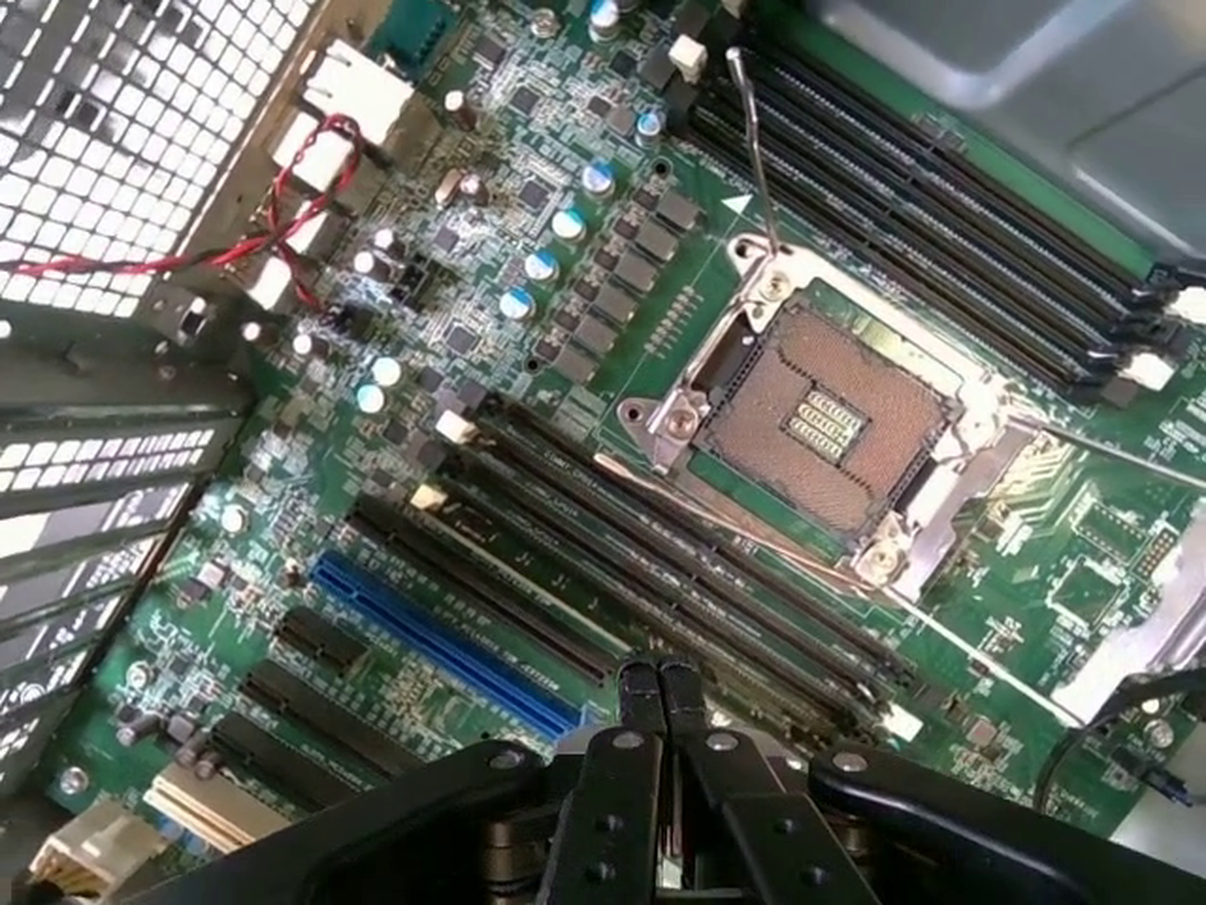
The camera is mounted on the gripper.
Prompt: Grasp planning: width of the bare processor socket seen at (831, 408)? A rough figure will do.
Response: ~6 cm

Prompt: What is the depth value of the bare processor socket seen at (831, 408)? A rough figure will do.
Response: ~21 cm

